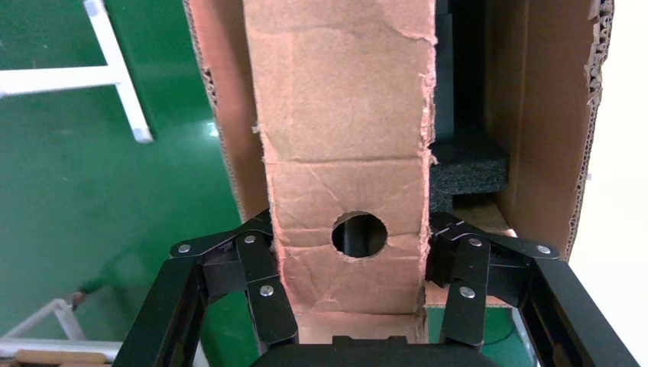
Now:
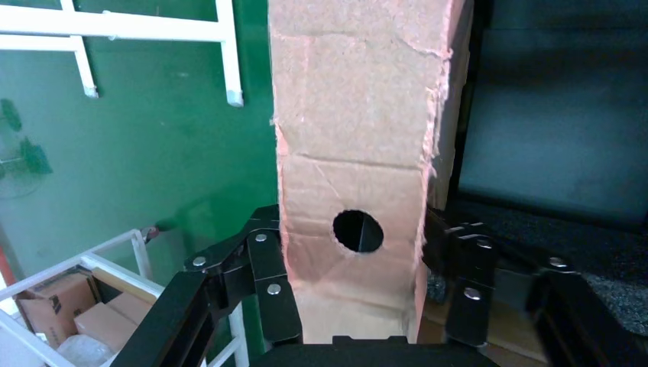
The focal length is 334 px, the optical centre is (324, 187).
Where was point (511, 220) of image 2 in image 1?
hidden
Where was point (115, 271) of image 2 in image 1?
[45, 345]
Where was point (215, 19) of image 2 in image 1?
[104, 63]
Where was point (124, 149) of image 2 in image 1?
[22, 217]
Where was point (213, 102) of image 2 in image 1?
[115, 145]
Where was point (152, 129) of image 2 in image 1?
[54, 187]
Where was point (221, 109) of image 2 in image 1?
[128, 150]
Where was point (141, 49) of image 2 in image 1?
[22, 106]
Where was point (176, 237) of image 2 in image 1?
[107, 295]
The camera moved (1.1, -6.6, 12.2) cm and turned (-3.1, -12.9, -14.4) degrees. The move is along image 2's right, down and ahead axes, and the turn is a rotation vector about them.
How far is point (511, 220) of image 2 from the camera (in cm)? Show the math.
In image 1: hidden, so can't triangulate
Estimated depth ≈ 32.4 cm
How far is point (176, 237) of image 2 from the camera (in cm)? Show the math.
In image 1: (107, 295)
Lens distortion: small
Without the rotation = (107, 295) rotated by (3.1, 12.9, 14.4) degrees = (188, 223)
Disparity in y = 223 - 237 = -14 px
Pixels from centre = 223 - 187 = 36 px
Depth = (focal length * move down - pixels from centre * move ahead) / disparity = (334 * (-6.6) - 36 * 12.2) / (-14) = (-2204.4 - 439.2) / (-14) = -2643.6 / (-14) = 188.8 cm
